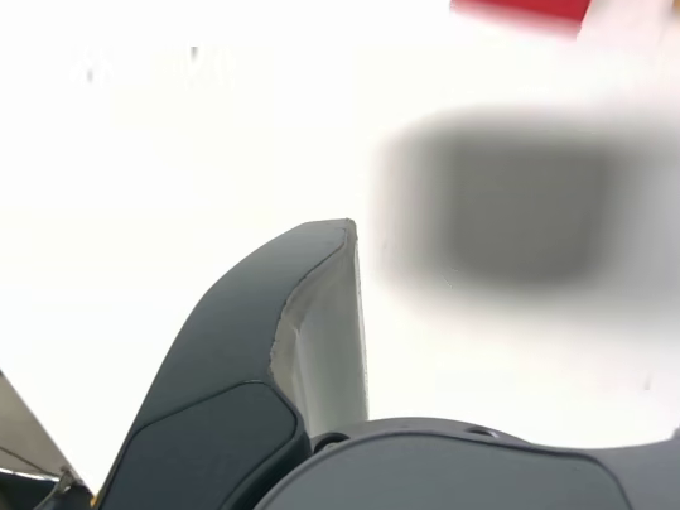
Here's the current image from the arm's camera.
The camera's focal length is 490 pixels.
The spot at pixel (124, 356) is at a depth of 0.35 m.
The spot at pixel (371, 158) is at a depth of 0.23 m.
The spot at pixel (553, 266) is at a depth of 0.23 m.
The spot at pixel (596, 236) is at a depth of 0.22 m.
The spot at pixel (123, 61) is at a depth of 0.23 m.
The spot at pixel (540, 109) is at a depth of 0.20 m.
